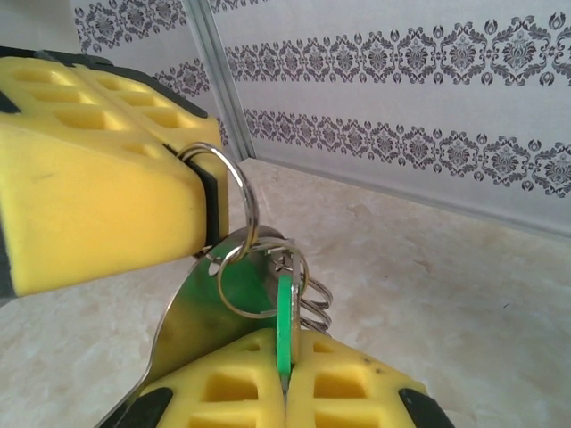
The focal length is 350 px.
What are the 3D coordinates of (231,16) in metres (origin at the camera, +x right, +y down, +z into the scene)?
(-0.104, -0.387, 0.670)

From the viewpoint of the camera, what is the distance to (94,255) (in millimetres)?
63

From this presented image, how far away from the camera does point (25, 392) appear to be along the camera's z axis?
41.8 cm

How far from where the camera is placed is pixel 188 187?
0.06m

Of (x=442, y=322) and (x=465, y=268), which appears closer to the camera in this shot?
(x=442, y=322)

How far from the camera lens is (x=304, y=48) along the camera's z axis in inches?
23.04

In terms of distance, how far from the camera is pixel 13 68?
78 mm

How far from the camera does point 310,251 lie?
50.5 cm

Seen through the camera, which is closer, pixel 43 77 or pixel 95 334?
pixel 43 77

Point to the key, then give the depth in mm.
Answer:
[286,308], 68 mm

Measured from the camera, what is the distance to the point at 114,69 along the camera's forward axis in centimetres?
10.7

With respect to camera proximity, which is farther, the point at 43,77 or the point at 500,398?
the point at 500,398

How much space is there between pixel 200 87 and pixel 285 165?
25.0 cm

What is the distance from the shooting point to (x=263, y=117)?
0.77m

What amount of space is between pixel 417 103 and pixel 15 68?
49.9cm

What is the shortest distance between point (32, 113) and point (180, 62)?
0.74 metres

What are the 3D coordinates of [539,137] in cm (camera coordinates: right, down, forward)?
(29.6, -9.4, 40.6)

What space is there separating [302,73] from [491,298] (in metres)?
0.46
